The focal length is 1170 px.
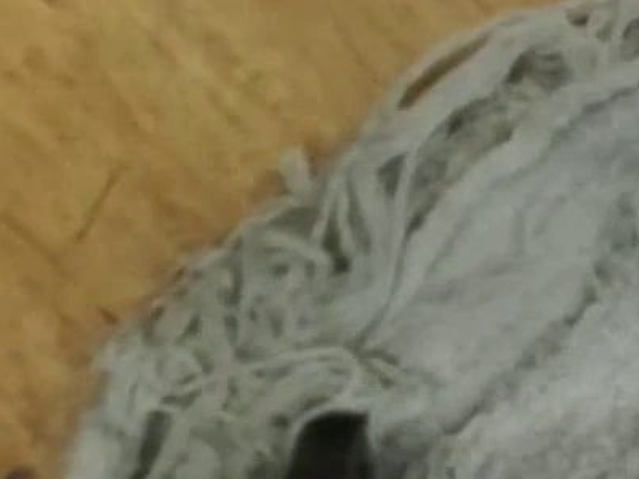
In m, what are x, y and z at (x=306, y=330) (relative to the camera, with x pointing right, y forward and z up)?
(-0.001, 0.160, -0.012)

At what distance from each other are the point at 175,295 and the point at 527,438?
0.05 meters

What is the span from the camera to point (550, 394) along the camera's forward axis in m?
0.16

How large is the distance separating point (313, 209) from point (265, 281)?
0.01m

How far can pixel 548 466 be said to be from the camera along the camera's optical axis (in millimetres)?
156

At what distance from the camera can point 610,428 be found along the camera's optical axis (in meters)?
0.16

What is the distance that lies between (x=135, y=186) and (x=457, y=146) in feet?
0.15

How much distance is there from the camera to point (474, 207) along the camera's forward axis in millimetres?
160

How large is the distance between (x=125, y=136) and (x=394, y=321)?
4.5cm

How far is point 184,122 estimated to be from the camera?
0.17 meters

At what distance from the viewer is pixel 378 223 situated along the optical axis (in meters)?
0.16

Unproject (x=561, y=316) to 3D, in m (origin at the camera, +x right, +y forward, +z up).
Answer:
(0.033, 0.158, -0.011)

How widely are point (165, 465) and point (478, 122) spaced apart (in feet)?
0.21

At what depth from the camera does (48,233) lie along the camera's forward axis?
6.59 inches

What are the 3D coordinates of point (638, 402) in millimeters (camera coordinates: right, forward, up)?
(44, 156, -22)

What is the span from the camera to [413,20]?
0.17 m

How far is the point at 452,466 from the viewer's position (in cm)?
15.6
